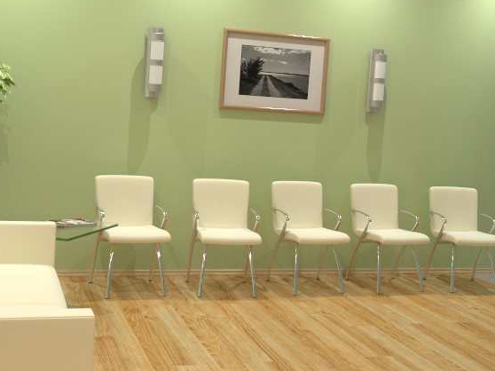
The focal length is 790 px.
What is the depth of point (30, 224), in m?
5.342
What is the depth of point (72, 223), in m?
5.588
